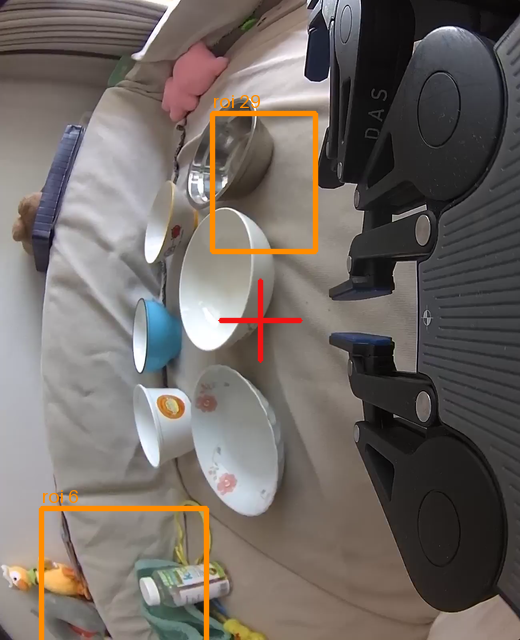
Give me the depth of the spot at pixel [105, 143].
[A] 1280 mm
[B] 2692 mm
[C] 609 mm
[C] 609 mm

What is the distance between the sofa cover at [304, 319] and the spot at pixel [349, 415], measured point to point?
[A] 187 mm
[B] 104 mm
[B] 104 mm

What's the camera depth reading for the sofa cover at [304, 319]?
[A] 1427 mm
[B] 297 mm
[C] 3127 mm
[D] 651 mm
[B] 297 mm

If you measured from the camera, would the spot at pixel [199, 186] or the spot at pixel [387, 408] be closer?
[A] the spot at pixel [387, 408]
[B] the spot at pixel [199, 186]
[A] the spot at pixel [387, 408]

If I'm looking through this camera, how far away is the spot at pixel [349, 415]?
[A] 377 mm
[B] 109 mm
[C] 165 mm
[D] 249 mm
[D] 249 mm

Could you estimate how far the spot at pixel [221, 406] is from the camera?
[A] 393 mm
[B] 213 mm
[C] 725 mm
[A] 393 mm

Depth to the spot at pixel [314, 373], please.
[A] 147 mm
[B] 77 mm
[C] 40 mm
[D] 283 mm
[D] 283 mm

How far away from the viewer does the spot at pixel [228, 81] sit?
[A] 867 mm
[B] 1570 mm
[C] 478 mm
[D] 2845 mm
[C] 478 mm

